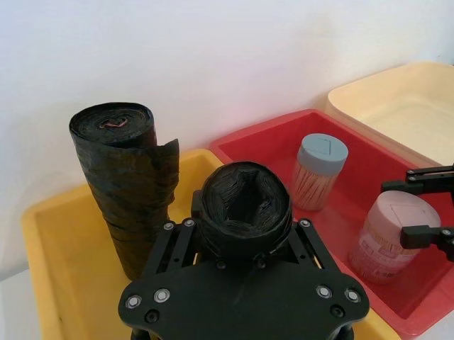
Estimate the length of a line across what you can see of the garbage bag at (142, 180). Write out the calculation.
True size ≈ 5.9 cm
Edge pixels: (95, 200), (178, 166)
Size in pixels = √((178 − 95)² + (200 − 166)²) = 90 px
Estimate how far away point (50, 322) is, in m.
0.164
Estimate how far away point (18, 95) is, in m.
0.192
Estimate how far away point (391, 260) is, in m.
0.244
